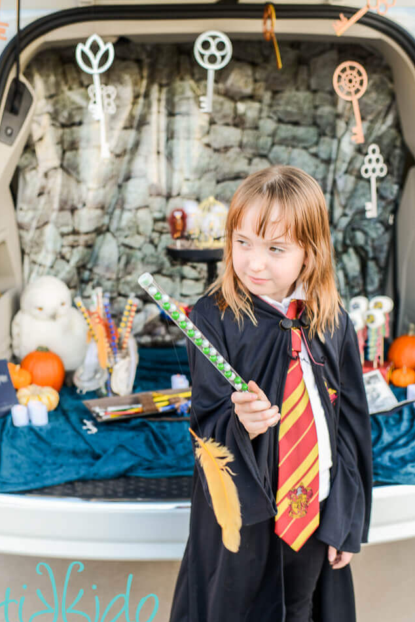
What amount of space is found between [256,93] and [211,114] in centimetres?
26

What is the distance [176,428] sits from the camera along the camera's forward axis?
2.43m

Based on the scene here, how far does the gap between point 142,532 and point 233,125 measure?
2239mm

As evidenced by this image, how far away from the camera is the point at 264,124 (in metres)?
3.28

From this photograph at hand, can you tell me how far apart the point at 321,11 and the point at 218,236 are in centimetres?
105

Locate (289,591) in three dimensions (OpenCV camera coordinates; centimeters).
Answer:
(18, 61, 130)

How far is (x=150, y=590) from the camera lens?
191cm

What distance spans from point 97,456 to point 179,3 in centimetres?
190

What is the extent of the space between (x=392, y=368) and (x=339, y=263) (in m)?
0.77

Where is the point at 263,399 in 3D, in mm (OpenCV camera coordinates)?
(94, 148, 1002)

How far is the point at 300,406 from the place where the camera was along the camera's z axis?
123 centimetres

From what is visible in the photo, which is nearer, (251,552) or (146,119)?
(251,552)

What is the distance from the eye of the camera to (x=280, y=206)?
113cm

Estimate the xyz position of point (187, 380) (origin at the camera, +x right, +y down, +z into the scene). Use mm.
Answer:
(-95, 330, 2869)

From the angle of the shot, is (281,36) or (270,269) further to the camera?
(281,36)

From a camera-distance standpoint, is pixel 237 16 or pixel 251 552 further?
pixel 237 16

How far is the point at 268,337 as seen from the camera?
121 cm

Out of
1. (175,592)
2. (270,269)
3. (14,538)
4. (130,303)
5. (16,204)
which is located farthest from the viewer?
(16,204)

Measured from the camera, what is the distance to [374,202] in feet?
9.54

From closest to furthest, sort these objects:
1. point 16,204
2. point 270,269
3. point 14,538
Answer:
point 270,269
point 14,538
point 16,204

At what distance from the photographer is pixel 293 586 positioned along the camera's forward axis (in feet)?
4.23

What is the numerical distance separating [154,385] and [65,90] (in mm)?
1531

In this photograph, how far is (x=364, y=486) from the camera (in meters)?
1.36
